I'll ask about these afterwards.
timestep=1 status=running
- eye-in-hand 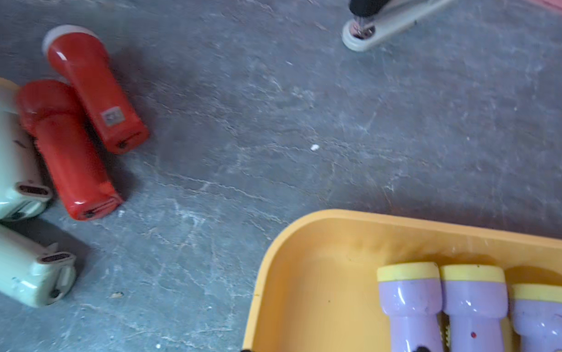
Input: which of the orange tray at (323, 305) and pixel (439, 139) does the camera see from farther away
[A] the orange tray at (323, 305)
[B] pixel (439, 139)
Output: B
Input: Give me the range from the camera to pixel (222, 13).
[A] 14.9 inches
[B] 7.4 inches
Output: A
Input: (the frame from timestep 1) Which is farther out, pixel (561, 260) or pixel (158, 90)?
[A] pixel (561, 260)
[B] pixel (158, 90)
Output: B
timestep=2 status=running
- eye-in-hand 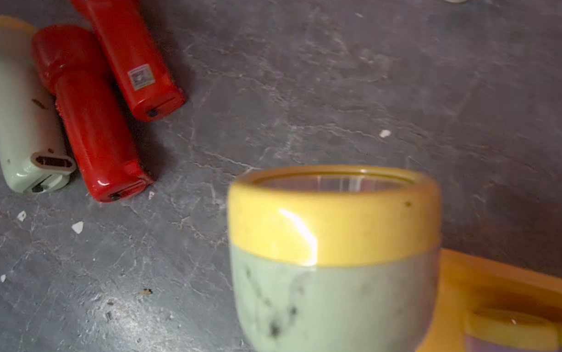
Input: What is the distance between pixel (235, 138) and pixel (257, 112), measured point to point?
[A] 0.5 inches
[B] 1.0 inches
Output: B
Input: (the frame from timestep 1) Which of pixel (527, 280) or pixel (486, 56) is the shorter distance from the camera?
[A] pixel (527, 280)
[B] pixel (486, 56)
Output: A
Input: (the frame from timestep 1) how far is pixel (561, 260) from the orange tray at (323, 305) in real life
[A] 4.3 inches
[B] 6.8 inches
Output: B
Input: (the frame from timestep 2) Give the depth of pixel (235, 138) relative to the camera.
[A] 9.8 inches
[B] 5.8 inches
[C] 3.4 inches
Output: A
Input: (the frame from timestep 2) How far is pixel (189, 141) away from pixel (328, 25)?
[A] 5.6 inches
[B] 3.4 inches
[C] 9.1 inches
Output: A
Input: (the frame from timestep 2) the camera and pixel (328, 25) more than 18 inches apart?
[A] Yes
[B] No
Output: B
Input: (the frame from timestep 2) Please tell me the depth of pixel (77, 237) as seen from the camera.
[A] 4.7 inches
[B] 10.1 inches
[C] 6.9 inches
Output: B
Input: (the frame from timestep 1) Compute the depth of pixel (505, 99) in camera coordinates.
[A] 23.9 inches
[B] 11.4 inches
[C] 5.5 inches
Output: B
